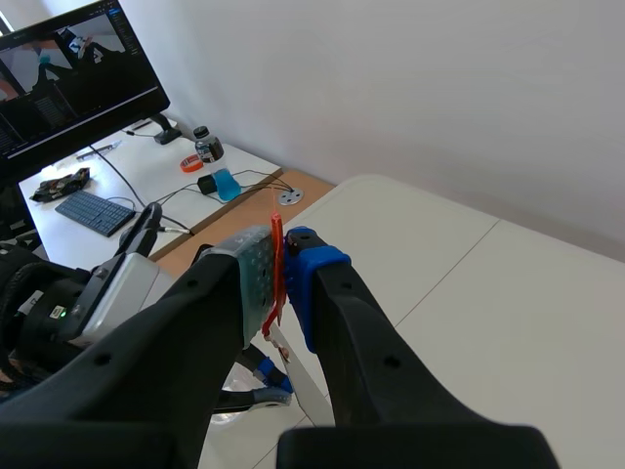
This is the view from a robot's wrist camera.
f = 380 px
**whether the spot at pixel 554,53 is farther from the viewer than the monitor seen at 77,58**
no

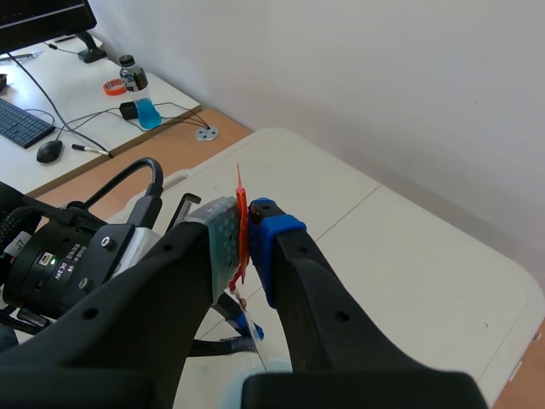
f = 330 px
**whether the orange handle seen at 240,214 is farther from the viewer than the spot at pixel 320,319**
yes

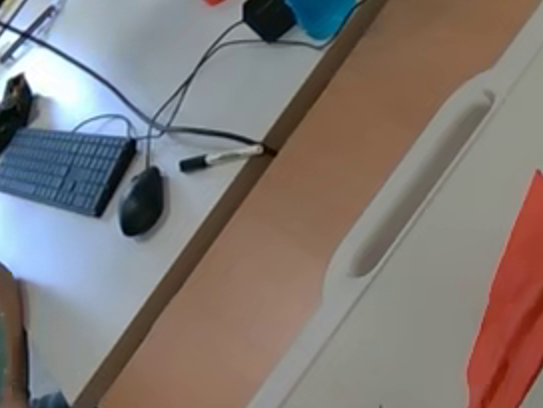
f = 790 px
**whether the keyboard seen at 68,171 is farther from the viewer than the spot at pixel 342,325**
yes

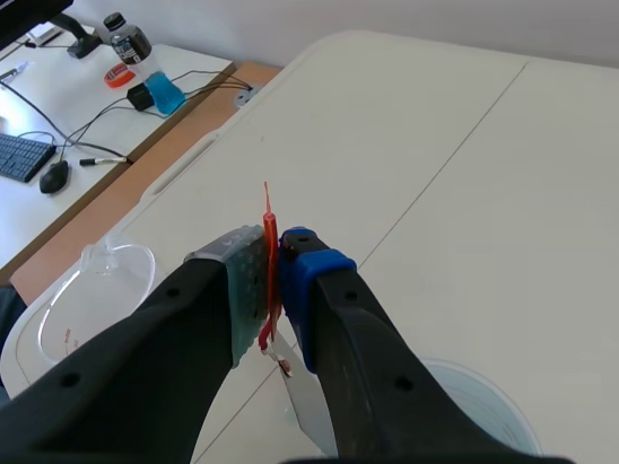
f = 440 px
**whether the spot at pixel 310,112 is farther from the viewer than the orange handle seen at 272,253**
yes

